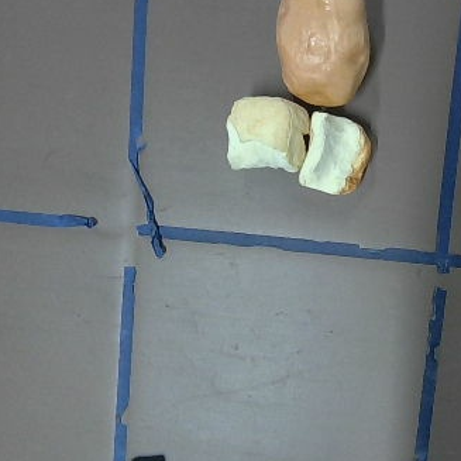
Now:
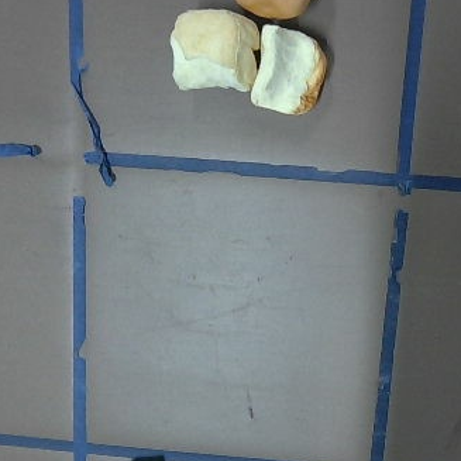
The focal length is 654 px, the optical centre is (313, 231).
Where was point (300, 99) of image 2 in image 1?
[345, 180]
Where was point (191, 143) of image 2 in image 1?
[239, 218]
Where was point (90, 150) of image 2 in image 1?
[144, 223]
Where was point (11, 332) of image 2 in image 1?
[57, 396]
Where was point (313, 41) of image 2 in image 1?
[359, 127]
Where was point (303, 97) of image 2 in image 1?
[348, 179]
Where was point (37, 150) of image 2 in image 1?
[93, 221]
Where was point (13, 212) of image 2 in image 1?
[67, 279]
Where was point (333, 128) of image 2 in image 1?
[375, 208]
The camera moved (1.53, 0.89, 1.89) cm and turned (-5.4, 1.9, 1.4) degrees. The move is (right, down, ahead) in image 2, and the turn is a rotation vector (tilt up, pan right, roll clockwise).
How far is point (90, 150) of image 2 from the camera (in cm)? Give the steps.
Match in image 1: (144, 223)
Lens distortion: small
Corrected for the turn = (144, 223) rotated by (5.4, -1.9, -1.4) degrees = (119, 165)
Disparity in x = 119 − 90 = 29 px
Pixels from centre = 119 − 313 = -194 px
Depth = (focal length × move right − pixels from centre × move ahead) ÷ disparity = (654 × 1.53 − (-194) × 1.89) ÷ 29 = (1000.62 − (-366.66)) ÷ 29 = 1367.28 ÷ 29 = 47.1 cm
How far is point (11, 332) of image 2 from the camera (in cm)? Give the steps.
Match in image 1: (57, 396)
Lens distortion: small
Corrected for the turn = (57, 396) rotated by (5.4, -1.9, -1.4) degrees = (40, 340)
Disparity in x = 40 − 11 = 29 px
Pixels from centre = 40 − 313 = -273 px
Depth = (focal length × move right − pixels from centre × move ahead) ÷ disparity = (654 × 1.53 − (-273) × 1.89) ÷ 29 = (1000.62 − (-515.97)) ÷ 29 = 1516.59 ÷ 29 = 52.3 cm
